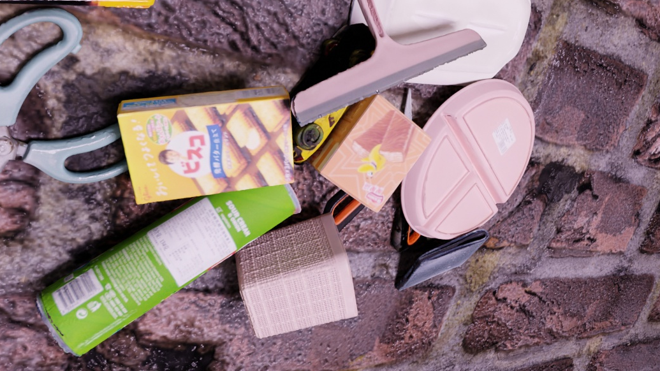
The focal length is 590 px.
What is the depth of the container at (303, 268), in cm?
62.6
